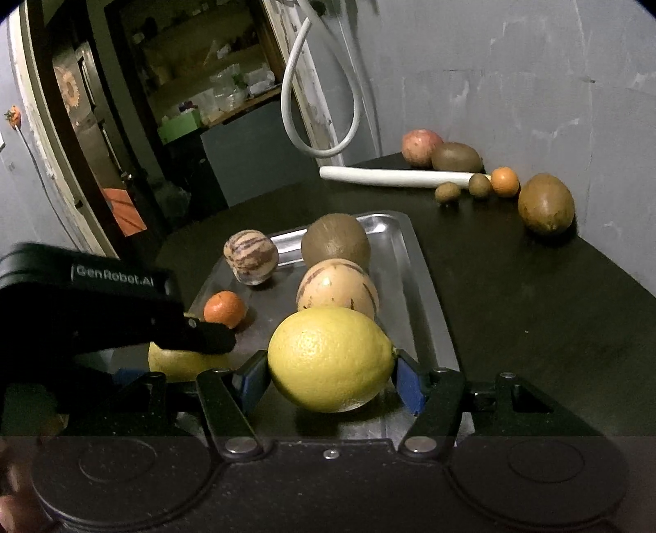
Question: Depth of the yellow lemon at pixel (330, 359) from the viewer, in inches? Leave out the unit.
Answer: 4.5

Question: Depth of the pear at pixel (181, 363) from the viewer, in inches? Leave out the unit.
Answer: 6.1

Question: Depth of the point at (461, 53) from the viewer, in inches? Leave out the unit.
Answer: 10.3

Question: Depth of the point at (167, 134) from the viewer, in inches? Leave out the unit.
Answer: 61.1

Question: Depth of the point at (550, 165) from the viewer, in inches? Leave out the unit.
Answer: 8.8

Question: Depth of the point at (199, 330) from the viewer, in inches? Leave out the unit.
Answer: 5.9

